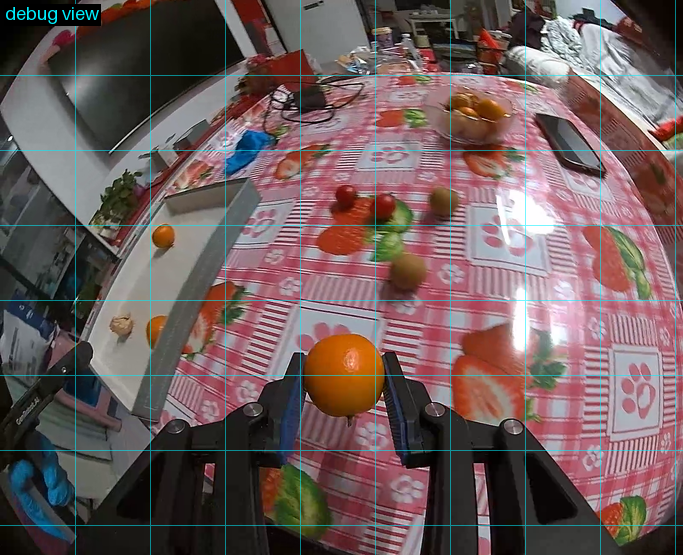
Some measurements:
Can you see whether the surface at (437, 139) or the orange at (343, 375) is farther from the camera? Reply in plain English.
The surface at (437, 139) is farther.

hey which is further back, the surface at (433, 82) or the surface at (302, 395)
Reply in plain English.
The surface at (433, 82) is further.

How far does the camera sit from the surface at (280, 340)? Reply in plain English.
It's about 19.4 centimetres away.

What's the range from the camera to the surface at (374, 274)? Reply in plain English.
Roughly 20.1 centimetres from the viewpoint.

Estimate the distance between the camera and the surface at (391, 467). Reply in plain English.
Somewhere near 12.8 centimetres.

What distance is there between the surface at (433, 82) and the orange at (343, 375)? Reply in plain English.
That's roughly 61.0 centimetres.

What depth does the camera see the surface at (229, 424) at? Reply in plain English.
6.6 centimetres from the camera.

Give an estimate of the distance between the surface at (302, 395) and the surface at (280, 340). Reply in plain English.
Roughly 9.8 centimetres in a straight line.

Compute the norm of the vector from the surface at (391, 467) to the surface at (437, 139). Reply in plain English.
Roughly 34.6 centimetres in a straight line.

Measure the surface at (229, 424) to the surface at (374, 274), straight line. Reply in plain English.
About 15.6 centimetres apart.

